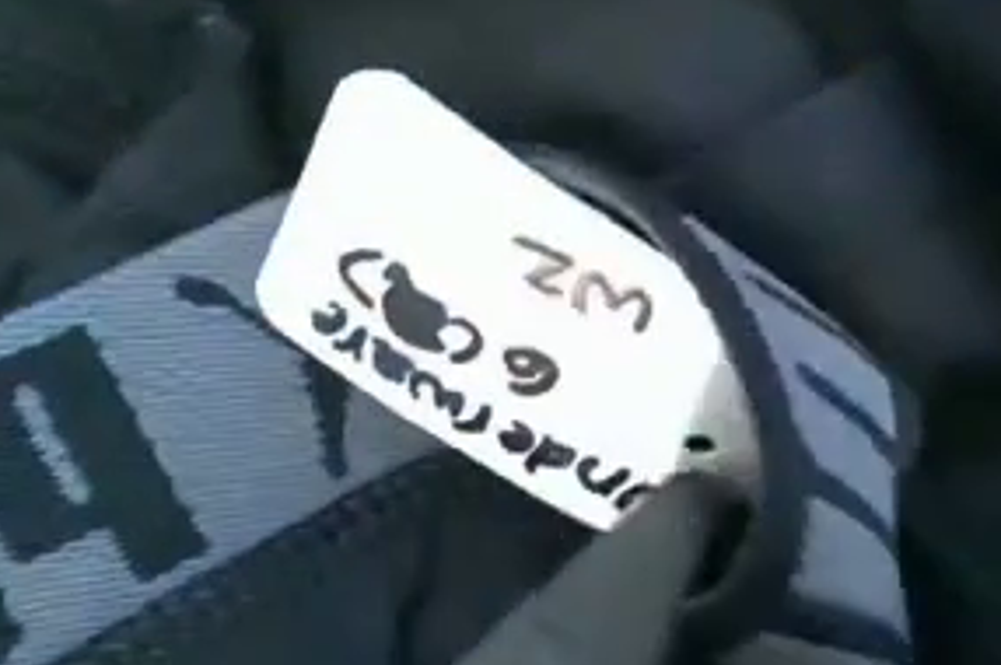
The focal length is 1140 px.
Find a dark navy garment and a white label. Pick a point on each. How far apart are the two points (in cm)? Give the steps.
Dark navy garment: pixel (404, 8), depth ≈ 12.0 cm
White label: pixel (491, 306), depth ≈ 11.3 cm
Offset in the image plane ≈ 3.3 cm
Depth offset = 12.0 - 11.3 = 0.7 cm
Distance = √(offset in the image plane² + depth offset²) = √(3.3² + 0.7²) = 3.4 cm
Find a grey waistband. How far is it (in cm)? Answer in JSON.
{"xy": [775, 533], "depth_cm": 9.6}
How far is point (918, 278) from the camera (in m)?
0.116
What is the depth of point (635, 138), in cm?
11.9
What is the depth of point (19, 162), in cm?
12.4
